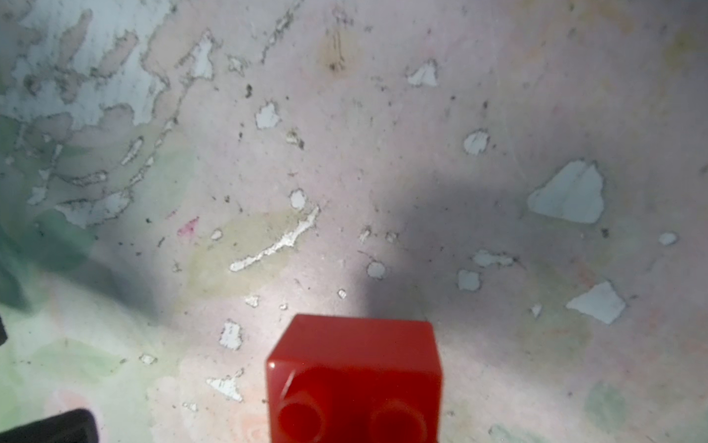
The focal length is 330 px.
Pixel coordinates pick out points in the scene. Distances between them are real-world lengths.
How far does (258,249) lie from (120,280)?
0.06 metres

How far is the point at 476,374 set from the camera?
0.384ft

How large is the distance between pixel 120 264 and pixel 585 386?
6.95 inches

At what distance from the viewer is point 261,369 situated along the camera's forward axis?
0.13 meters

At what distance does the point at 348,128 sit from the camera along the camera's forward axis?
0.11 metres

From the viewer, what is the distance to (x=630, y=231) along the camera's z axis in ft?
0.33

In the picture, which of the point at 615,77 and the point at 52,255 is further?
the point at 52,255

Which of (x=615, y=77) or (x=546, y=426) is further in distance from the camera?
(x=546, y=426)

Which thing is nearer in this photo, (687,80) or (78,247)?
(687,80)

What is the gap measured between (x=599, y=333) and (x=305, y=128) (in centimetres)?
11.4

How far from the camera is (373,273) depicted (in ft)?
0.38

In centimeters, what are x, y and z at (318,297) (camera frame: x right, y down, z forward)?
(-1.3, 2.6, 11.9)

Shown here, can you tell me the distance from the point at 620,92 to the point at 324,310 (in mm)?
107

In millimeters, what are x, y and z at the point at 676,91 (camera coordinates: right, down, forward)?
(85, -32, 92)

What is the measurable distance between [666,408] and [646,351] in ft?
0.07

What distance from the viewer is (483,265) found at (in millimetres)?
108

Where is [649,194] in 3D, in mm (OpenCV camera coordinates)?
(85, -7, 98)

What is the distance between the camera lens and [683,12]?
0.292ft

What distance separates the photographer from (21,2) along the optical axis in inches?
4.41

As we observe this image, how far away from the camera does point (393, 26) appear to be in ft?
0.32

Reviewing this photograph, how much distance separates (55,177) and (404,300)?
0.13 metres
